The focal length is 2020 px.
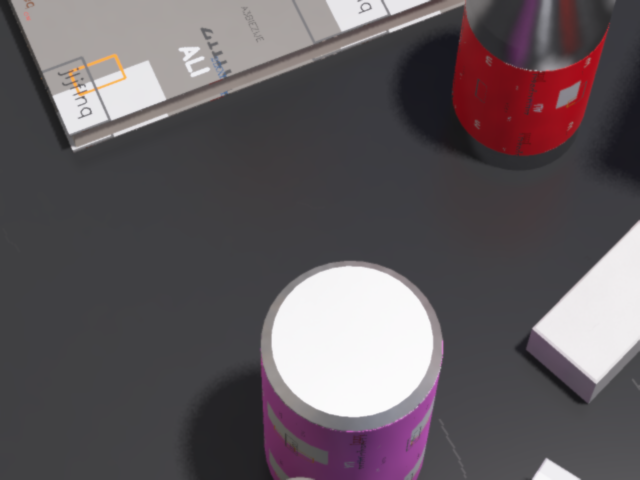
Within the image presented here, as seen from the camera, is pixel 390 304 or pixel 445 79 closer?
pixel 390 304

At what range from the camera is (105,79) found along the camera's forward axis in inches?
35.05

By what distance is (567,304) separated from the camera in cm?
83.9

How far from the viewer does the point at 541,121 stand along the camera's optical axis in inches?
33.49

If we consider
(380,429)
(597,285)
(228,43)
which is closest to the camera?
(380,429)

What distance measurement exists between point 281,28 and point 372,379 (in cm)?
23.3

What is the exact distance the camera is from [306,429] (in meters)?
0.730

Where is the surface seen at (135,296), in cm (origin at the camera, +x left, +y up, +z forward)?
(7.9, -2.4, 86.6)

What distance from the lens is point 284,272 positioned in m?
0.871

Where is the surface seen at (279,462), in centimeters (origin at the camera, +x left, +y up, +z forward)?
(1.6, -8.7, 79.5)

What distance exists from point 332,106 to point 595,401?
0.178m

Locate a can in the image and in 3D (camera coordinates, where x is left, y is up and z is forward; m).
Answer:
(349,375), at (-0.011, -0.048, 0.723)

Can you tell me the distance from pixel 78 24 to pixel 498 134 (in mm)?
194

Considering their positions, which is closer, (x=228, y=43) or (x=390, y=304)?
(x=390, y=304)

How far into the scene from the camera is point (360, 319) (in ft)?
2.400

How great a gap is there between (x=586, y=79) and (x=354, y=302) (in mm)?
167

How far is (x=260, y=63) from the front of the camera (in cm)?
89.4

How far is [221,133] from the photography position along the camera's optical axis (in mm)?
899
